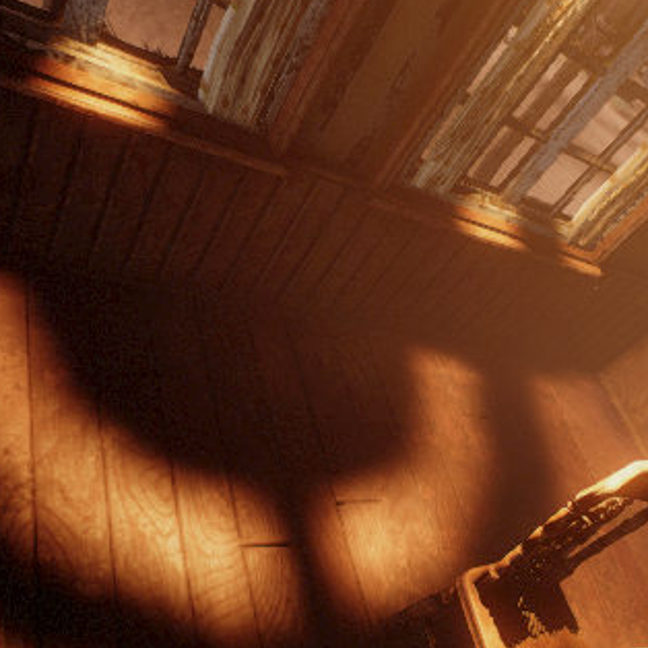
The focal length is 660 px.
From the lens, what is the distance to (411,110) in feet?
9.18

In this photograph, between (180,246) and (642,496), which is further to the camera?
(180,246)

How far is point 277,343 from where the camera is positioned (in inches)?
131

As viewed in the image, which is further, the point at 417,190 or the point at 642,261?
the point at 642,261

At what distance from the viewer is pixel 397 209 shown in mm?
3005

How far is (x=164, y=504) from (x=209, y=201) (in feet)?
4.11

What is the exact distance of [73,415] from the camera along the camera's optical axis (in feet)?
8.10

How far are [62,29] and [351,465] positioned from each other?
1.97 metres

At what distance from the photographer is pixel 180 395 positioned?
9.15 ft

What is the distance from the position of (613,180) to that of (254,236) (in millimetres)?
1771

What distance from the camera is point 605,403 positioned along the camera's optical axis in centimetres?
464

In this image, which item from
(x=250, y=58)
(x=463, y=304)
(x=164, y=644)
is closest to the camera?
(x=164, y=644)

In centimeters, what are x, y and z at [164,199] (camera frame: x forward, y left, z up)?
(279, 64, 47)

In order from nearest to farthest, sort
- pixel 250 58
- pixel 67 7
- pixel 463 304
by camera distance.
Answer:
pixel 67 7
pixel 250 58
pixel 463 304

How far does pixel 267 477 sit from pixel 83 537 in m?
0.80

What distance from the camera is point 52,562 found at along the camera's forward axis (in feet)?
6.74

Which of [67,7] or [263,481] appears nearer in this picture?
[67,7]

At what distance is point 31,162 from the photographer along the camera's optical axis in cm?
253

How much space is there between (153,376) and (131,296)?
1.47ft

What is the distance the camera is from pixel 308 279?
334cm

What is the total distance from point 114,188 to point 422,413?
1.86 meters

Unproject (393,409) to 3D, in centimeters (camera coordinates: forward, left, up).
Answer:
(342, -36, -47)

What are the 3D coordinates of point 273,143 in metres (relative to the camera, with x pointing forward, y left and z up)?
(2.68, 0.19, 0.66)
